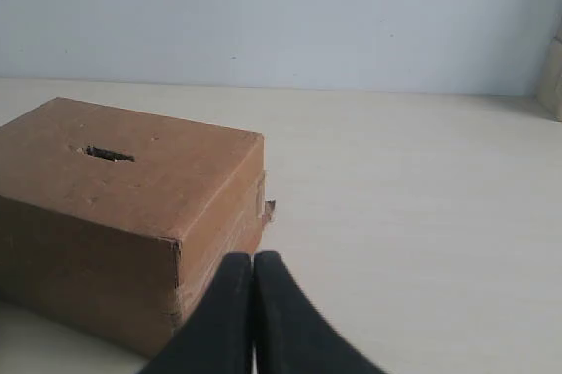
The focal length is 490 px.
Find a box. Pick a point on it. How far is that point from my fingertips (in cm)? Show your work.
Where the fingertips would meet: pixel (250, 289), depth: about 12.0 cm
Box: pixel (97, 211), depth: about 28.7 cm
Forward = object depth - fingertip depth = 28.7 - 12.0 = 16.7 cm
Right of the fingertips: about -8.8 cm
Down from the fingertips: about 0.1 cm
Total distance = sqrt(forward^2 + right^2 + down^2) = sqrt(16.7^2 + (-8.8)^2 + 0.1^2) = 18.9 cm
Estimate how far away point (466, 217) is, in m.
0.436
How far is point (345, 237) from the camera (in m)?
0.419
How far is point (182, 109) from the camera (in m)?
0.642
